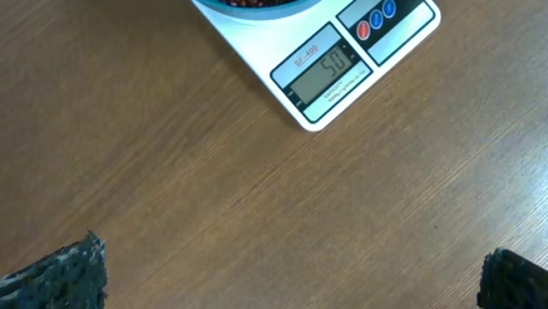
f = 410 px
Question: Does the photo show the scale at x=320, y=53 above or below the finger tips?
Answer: above

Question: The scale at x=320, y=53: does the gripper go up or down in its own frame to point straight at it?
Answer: down

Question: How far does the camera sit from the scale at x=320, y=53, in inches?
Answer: approximately 13.2 inches

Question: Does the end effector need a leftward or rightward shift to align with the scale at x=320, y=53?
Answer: right

